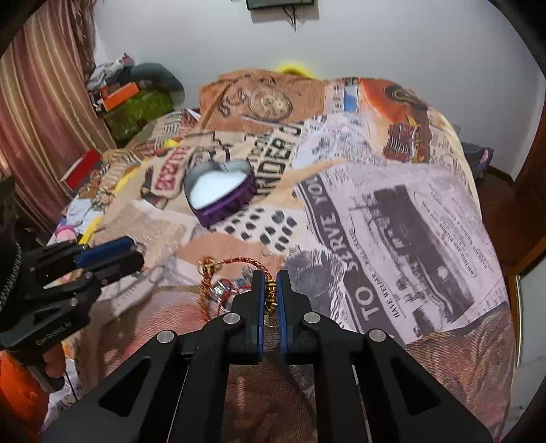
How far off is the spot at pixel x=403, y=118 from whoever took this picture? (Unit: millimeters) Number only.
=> 419
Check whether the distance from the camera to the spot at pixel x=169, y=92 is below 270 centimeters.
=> Yes.
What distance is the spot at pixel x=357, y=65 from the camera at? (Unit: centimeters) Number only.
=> 92.3
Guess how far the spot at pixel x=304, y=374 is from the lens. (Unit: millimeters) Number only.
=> 101
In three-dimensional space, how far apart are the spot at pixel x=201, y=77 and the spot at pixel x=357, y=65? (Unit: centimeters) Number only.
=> 112.1
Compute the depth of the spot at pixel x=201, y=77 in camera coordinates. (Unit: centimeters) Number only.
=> 126.1
